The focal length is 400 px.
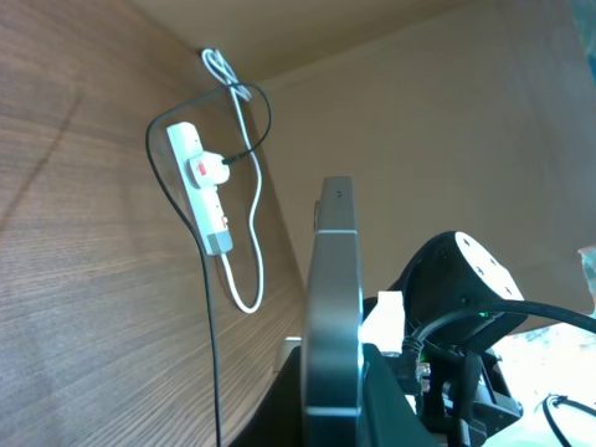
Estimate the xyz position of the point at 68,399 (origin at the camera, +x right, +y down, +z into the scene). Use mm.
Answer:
(-184, 142, 340)

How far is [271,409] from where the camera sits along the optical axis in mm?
64

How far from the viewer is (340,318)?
2.76 inches

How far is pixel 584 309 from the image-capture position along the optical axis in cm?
85.4

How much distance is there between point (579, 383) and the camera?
2.196m

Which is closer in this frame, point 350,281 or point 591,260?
point 350,281

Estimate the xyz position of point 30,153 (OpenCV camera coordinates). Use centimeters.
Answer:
(-23.6, -6.2, 37.8)

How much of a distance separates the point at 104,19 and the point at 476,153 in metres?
0.751

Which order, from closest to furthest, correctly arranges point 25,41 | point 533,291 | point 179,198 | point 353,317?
point 353,317 < point 25,41 < point 179,198 < point 533,291

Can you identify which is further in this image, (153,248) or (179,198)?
(179,198)

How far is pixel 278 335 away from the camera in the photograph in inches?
30.44

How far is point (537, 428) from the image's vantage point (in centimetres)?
28.4

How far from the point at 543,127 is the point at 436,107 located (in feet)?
0.785

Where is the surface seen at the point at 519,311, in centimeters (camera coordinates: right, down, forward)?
(12.6, 5.0, 21.7)

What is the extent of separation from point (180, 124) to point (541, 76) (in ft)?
2.526

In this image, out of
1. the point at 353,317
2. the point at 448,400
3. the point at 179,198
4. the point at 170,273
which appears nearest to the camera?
the point at 353,317

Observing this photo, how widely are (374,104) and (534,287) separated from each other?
0.564 metres

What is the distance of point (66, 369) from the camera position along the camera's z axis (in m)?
0.347

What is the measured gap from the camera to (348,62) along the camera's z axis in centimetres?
95.7

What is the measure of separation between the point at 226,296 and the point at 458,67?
71.7cm

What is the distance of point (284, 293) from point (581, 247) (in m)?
0.671

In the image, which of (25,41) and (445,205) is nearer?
(25,41)

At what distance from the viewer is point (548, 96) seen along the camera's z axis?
0.840 m
